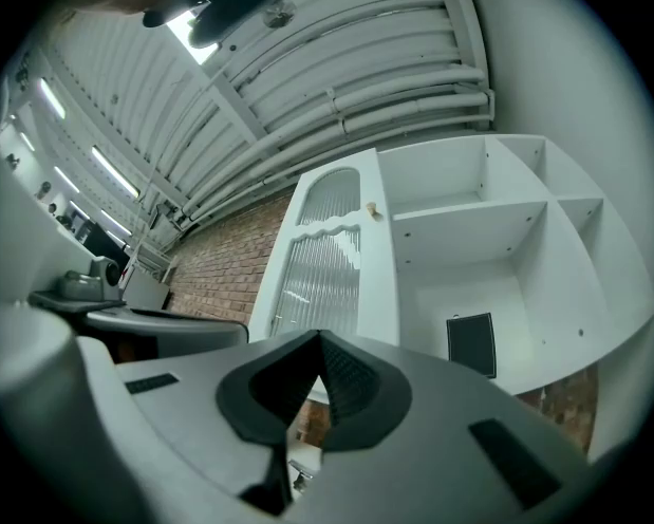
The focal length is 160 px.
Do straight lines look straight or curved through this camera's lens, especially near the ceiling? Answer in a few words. Curved, like a fisheye view
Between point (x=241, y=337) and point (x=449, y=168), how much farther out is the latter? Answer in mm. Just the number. 335
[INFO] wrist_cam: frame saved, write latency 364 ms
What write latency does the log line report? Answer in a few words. 364 ms
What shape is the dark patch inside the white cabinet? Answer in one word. Square
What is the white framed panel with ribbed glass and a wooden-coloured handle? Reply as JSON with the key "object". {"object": "cabinet door"}
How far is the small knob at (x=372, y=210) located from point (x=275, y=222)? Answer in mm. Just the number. 950
